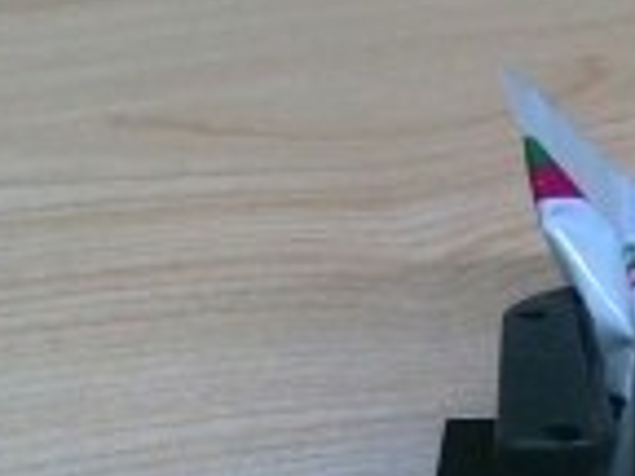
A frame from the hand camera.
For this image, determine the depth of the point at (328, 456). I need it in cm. 14 centimeters
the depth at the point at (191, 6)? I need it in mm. 218 millimeters
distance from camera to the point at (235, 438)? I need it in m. 0.15 meters
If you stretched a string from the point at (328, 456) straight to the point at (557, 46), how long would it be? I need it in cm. 11 centimeters
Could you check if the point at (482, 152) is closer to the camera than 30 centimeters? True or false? true
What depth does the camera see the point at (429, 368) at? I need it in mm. 153 millimeters
